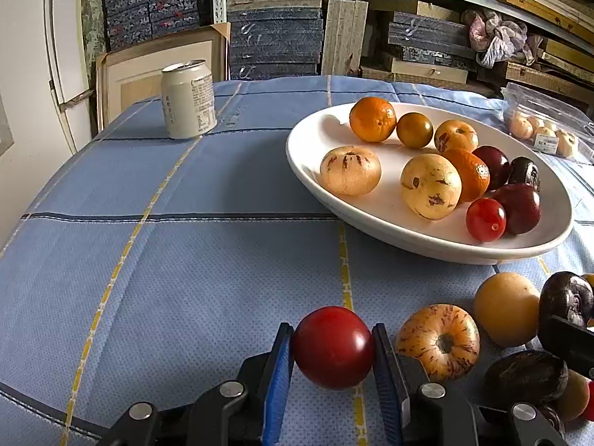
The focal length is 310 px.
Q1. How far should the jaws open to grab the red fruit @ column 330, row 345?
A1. ~3.0 cm

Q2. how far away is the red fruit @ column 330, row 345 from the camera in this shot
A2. ~10.6 cm

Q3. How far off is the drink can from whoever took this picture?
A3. ~28.0 cm

